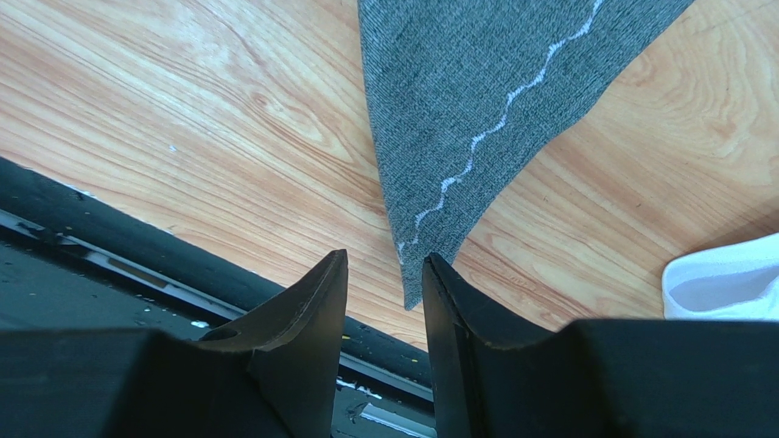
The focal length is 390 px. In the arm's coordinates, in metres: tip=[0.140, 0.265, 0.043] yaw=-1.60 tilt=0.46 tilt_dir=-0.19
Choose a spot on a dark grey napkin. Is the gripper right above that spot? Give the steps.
Dark grey napkin: pixel (490, 70)
Where the gripper would land: (378, 226)
Error right in the picture ≈ 0.044 m
Error up in the picture ≈ 0.066 m
Picture right, in the arm's axes = (cos(yaw), sin(yaw)) = (cos(-1.60), sin(-1.60)) = (-0.029, -1.000)
Picture up, in the arm's axes = (-sin(yaw), cos(yaw)) = (1.000, -0.029)
Move = error right × picture right + error up × picture up = 0.044 × (-0.029, -1.000) + 0.066 × (1.000, -0.029) = (0.065, -0.046) m
Target = tip + move = (0.140, 0.265) + (0.065, -0.046) = (0.205, 0.219) m
Length of the move = √(0.065² + (-0.046)²) = 0.080 m
Lined up (within 0.02 m)? 0.080 ≥ 0.02, so no
